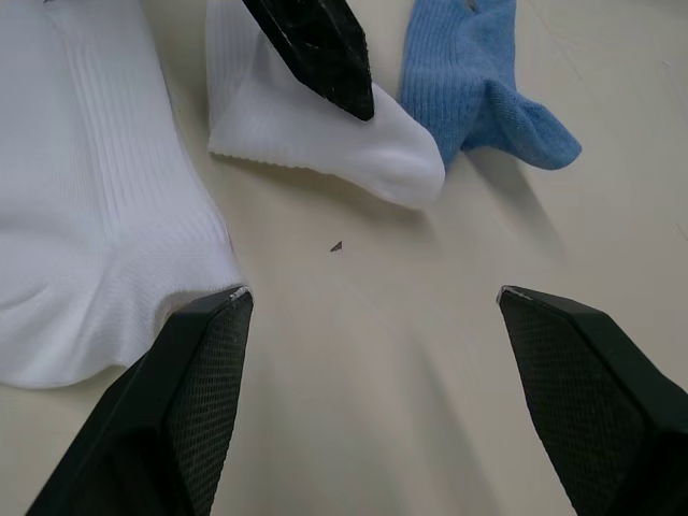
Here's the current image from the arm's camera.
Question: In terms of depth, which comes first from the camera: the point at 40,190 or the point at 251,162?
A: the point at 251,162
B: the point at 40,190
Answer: B

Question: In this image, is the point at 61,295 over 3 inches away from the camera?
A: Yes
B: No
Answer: A

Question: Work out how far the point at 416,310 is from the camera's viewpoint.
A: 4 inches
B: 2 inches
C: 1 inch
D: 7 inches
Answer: D

